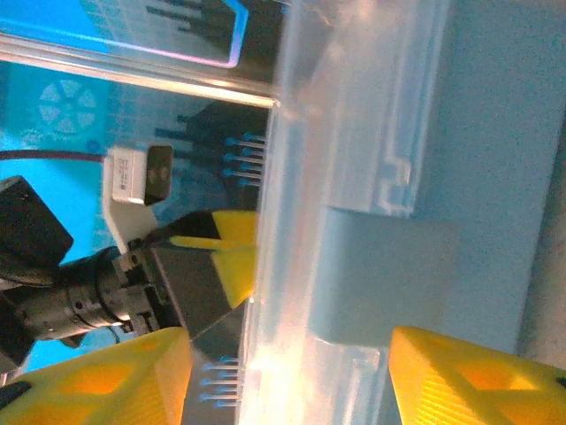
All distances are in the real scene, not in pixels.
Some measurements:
Say how far pixel (224, 155) is from pixel (238, 117). Tell me briefly. Somewhere around 9.6 centimeters.
Depth estimate for pixel (394, 133), please. Answer in a sentence. That's 13.4 centimeters.
I'm wondering how far pixel (394, 133) is from pixel (80, 247). Answer in a sentence. I get 79.8 centimeters.
Quick one: depth of pixel (101, 79)? Tell me briefly. Roughly 75.3 centimeters from the viewpoint.
Does pixel (541, 258) or pixel (402, 203) sit farther from the camera? Answer in a sentence. Pixel (541, 258) is the more distant one.
Judging from the image, how far is pixel (541, 258) from pixel (402, 203)? Answer in a sentence. The distance is about 9.0 centimeters.
Tell me the distance from the viewpoint to pixel (80, 247). Answer in a sentence. Pixel (80, 247) sits about 75.5 centimeters away.
